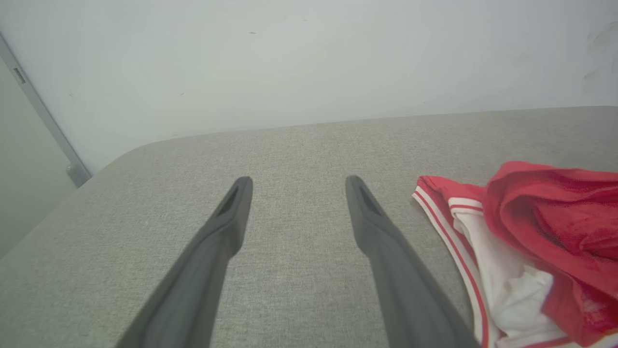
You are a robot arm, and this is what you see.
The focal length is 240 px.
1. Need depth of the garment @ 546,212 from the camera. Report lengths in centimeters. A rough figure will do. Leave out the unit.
16
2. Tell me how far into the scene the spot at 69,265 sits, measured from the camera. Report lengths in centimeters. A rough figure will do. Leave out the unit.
23
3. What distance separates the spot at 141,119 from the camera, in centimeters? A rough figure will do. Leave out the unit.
65
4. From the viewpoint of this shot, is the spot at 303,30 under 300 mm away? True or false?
False.
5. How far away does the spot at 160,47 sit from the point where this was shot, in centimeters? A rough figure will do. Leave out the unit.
55
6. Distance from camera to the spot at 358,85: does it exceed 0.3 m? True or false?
True.
